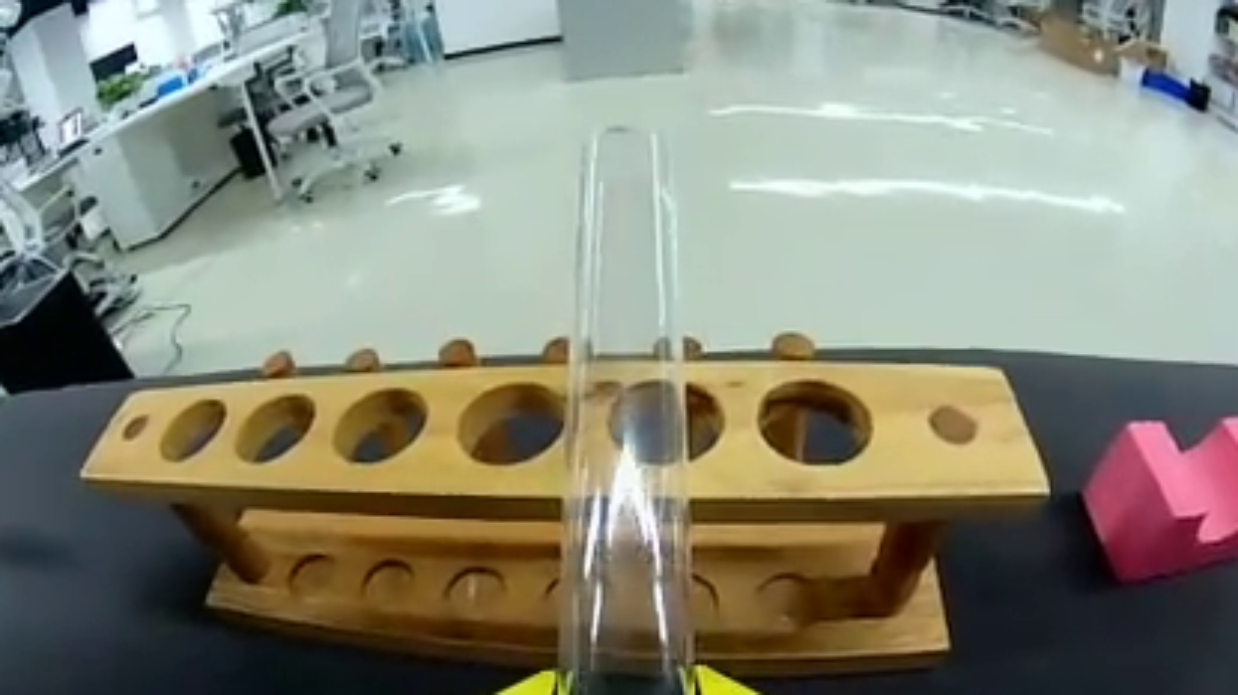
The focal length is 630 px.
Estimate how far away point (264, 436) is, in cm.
13.0
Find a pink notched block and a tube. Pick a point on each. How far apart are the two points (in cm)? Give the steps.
Pink notched block: at (1170, 511), depth ≈ 14.3 cm
Tube: at (627, 645), depth ≈ 9.1 cm
Gap across the image ≈ 16.5 cm
Depth gap = 14.3 − 9.1 = 5.2 cm
Straight-line distance = √(gap across the image² + depth gap²) = √(16.5² + 5.2²) = 17.3 cm
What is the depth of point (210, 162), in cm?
284.3
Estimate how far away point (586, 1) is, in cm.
288.3
